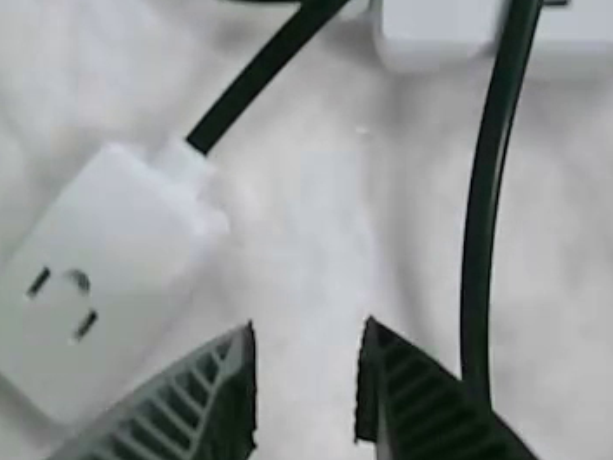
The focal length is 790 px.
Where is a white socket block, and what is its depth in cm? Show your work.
Position in the image: (113, 259)
Edge pixels: (16, 386), (199, 155)
Apparent size = sqrt((199 - 16)^2 + (386 - 155)^2) = 295 px
Actual size ≈ 4.9 cm
Distance = focal length * actual size / apparent size = 790 * 4.9 / 295 = 13.1 cm
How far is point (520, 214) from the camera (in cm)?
13.8
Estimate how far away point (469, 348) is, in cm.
12.7
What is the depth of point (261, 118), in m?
0.142
